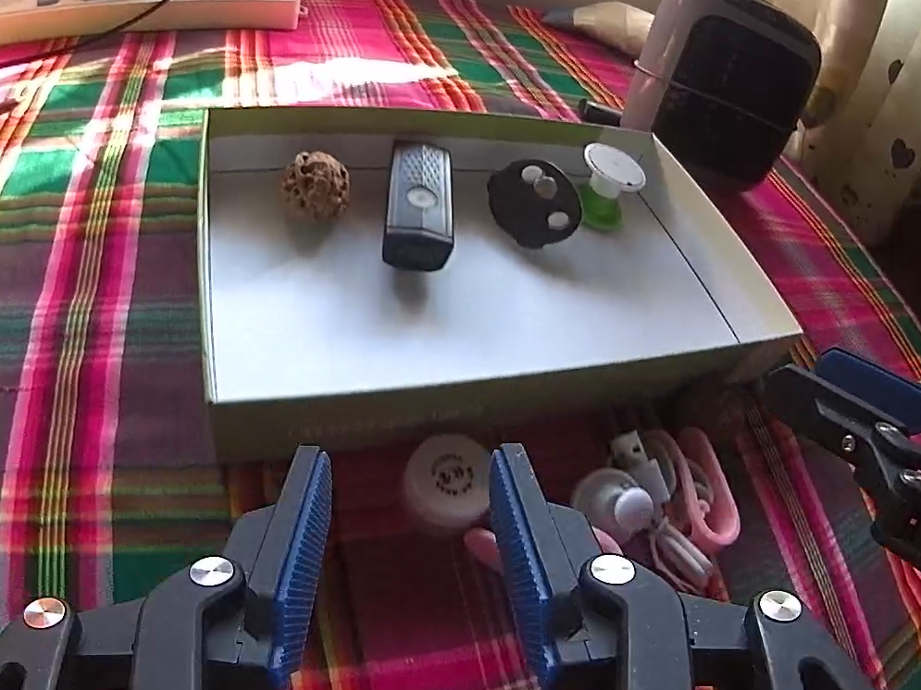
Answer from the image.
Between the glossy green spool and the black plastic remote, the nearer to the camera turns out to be the black plastic remote.
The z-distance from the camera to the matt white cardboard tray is 25.0cm.
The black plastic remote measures 2.7cm across.
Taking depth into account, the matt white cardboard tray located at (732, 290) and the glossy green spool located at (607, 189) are 8.1cm apart.
